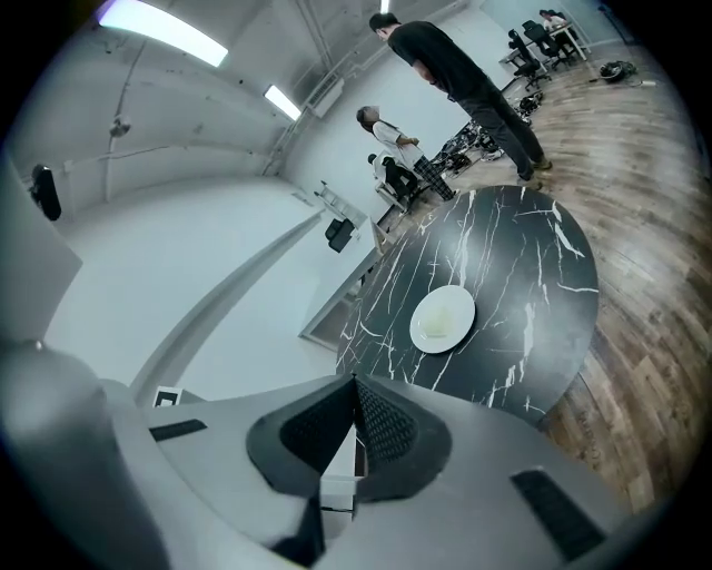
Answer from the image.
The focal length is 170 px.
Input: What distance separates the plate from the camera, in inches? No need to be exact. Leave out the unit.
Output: 13
